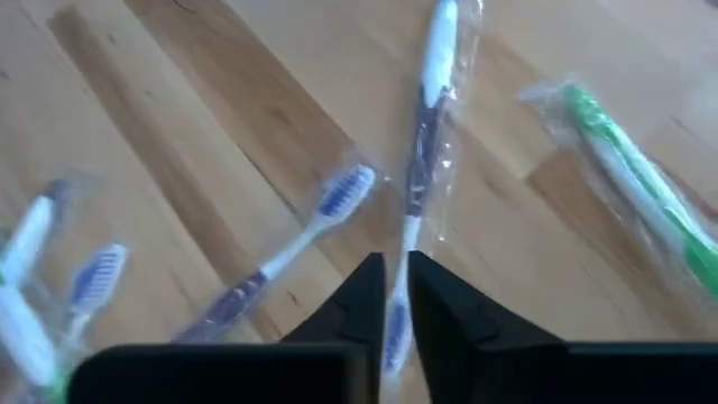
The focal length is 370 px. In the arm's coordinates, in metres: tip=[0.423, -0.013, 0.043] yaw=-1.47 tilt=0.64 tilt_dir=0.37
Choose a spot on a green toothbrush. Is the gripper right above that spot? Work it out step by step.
Green toothbrush: pixel (628, 178)
Spot straight below the gripper: (413, 272)
Offset right in the picture ~ 0.088 m
Offset up in the picture ~ 0.036 m
Picture right, in the arm's axes = (cos(yaw), sin(yaw)) = (cos(-1.47), sin(-1.47)) = (0.101, -0.995)
Picture up, in the arm's axes = (-sin(yaw), cos(yaw)) = (0.995, 0.101)
Move = offset right * picture right + offset up * picture up = 0.088 * (0.101, -0.995) + 0.036 * (0.995, 0.101) = (0.045, -0.084) m
New position = tip + move = (0.423, -0.013) + (0.045, -0.084) = (0.468, -0.097) m
Distance to move = sqrt(0.045**2 + (-0.084)**2) = 0.095 m
Lined up (within 0.02 m)? 0.095 >= 0.02, so no
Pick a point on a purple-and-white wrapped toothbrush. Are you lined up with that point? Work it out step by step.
Purple-and-white wrapped toothbrush: pixel (424, 124)
Spot straight below the gripper: (413, 272)
Offset right in the picture ~ 0.008 m
Offset up in the picture ~ 0.068 m
Picture right, in the arm's axes = (cos(yaw), sin(yaw)) = (cos(-1.47), sin(-1.47)) = (0.101, -0.995)
Picture up, in the arm's axes = (-sin(yaw), cos(yaw)) = (0.995, 0.101)
Move = offset right * picture right + offset up * picture up = 0.008 * (0.101, -0.995) + 0.068 * (0.995, 0.101) = (0.068, -0.001) m
New position = tip + move = (0.423, -0.013) + (0.068, -0.001) = (0.491, -0.014) m
Distance to move = sqrt(0.068**2 + (-0.001)**2) = 0.068 m
Lined up (within 0.02 m)? 0.068 >= 0.02, so no
